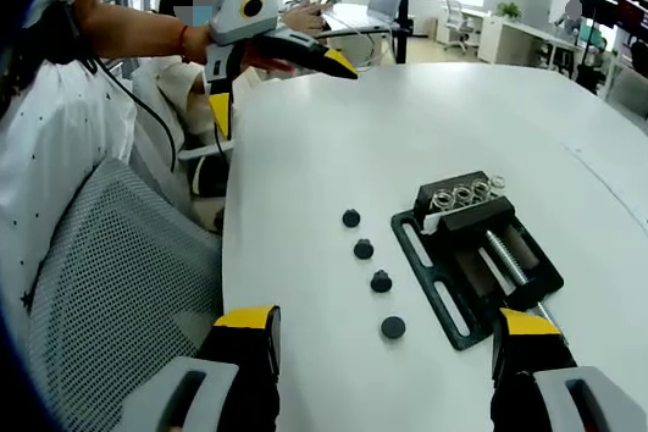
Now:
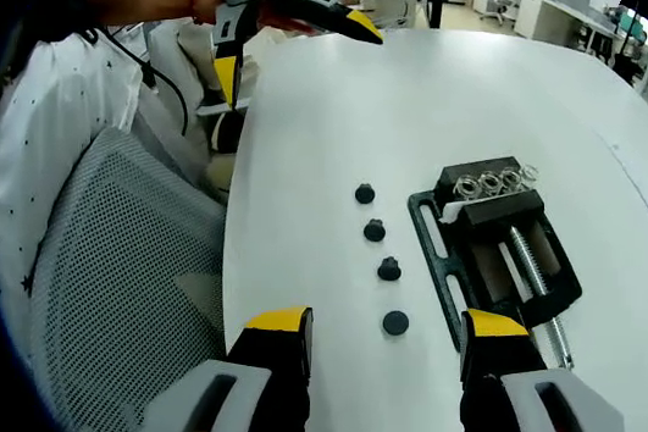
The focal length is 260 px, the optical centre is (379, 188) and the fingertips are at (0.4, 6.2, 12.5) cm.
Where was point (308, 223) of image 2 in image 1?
[301, 248]
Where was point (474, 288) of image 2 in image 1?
[460, 289]
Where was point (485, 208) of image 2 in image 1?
[460, 216]
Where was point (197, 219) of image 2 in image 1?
[194, 250]
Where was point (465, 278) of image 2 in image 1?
[451, 282]
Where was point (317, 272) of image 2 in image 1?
[314, 291]
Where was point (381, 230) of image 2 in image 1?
[369, 248]
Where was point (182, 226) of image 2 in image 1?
[181, 256]
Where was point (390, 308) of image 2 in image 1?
[386, 315]
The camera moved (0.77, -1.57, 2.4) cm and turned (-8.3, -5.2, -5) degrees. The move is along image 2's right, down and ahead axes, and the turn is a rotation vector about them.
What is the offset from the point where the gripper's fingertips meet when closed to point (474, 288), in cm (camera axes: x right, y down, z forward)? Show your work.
In image 1: (460, 289)
Lens distortion: large, but it mostly cancels out here
Without the rotation = (460, 289) rotated by (8.3, 5.2, 5) degrees = (475, 258)
Disparity in y = 258 - 288 = -30 px
Pixels from centre = 258 - 188 = 70 px
Depth = (focal length * move down - pixels from centre * move ahead) / disparity = (260 * (-1.57) - 70 * 2.4) / (-30) = (-408.2 - 168) / (-30) = -576.2 / (-30) = 19.2 cm
Right of the camera ~ 7.7 cm
Down from the camera ~ 8.2 cm
From the fingertips = (right, down, depth) - fingertips = (7.7, 8.2, 19.2) - (0.4, 6.2, 12.5) = (7.3, 2.0, 6.7) cm
Would the fingertips close on that exact spot? no
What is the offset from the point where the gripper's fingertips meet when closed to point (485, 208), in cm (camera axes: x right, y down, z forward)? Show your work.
In image 1: (460, 216)
Lens distortion: small
Without the rotation = (460, 216) rotated by (8.3, 5.2, 5) degrees = (485, 187)
Disparity in y = 187 - 208 = -21 px
Pixels from centre = 187 - 188 = -1 px
Depth = (focal length * move down - pixels from centre * move ahead) / disparity = (260 * (-1.57) - (-1) * 2.4) / (-21) = (-408.2 - (-2.4)) / (-21) = -405.8 / (-21) = 19.3 cm
Right of the camera ~ 8.3 cm
Down from the camera ~ 1.5 cm
From the fingertips = (right, down, depth) - fingertips = (8.3, 1.5, 19.3) - (0.4, 6.2, 12.5) = (7.9, -4.7, 6.8) cm
Would the fingertips close on that exact spot? no
